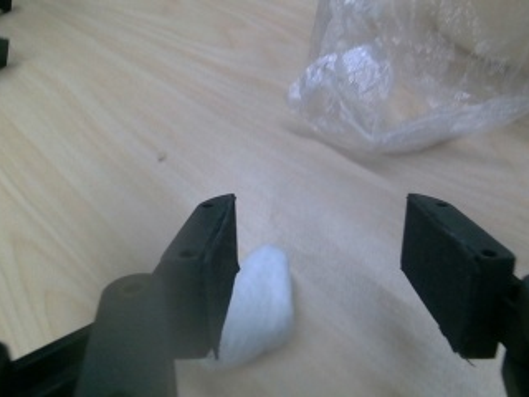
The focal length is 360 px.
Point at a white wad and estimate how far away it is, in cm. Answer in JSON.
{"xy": [258, 305], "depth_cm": 12.5}
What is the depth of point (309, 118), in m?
0.175
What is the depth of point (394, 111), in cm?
18.1
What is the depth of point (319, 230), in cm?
15.5
